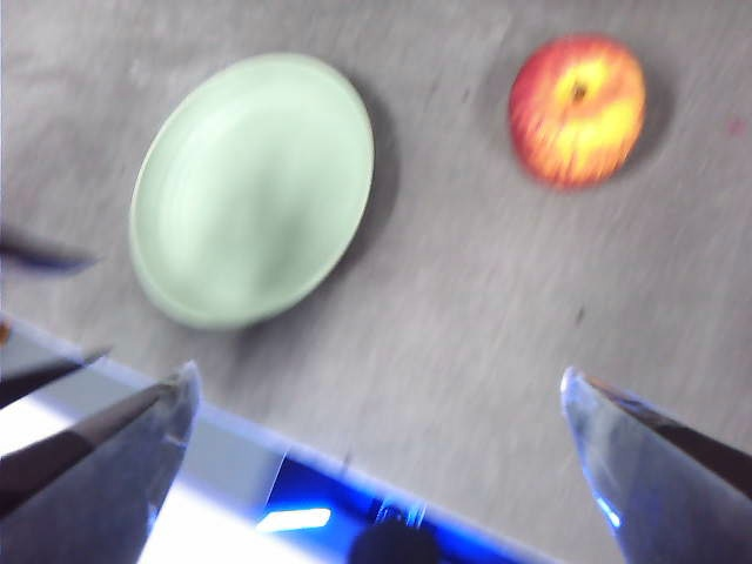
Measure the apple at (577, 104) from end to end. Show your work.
Real span ≈ 7.8 cm
Edges: (577, 34), (577, 187)
Apparent span = 187 − 34 = 153 px
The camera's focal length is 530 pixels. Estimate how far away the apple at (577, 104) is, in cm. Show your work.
Depth = focal length × real span ÷ apparent span = 530 × 7.8 ÷ 153 = 27.0 cm
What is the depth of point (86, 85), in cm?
50.7
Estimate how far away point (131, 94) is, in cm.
48.2
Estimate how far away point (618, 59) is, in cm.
26.5
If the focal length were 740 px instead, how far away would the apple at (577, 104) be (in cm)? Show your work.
Depth = focal length × real span ÷ apparent span = 740 × 7.8 ÷ 153 = 37.7 cm
